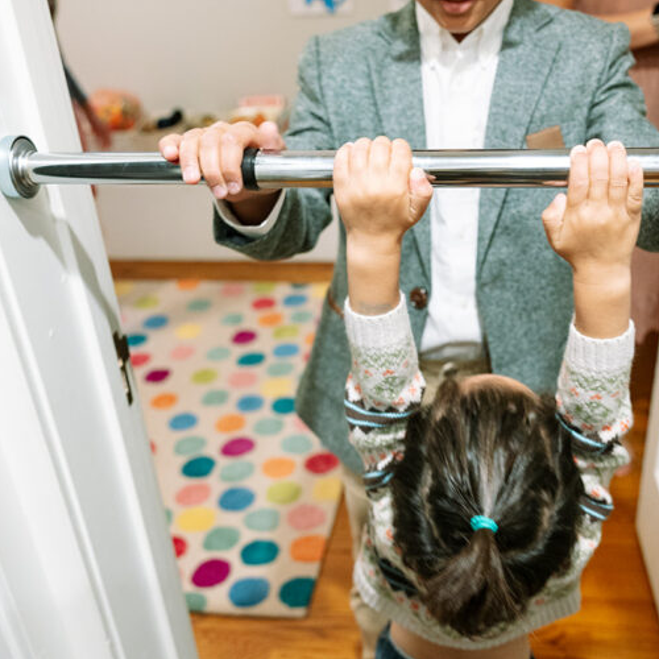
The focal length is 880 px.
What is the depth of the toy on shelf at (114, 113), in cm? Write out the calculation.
Edge pixels: (94, 111), (143, 111)
Real span ≈ 15.0 cm
Span in pixels = 143 - 94 = 49 px
Distance = focal length × real span / span in pixels = 880 × 15.0 / 49 = 269.4 cm
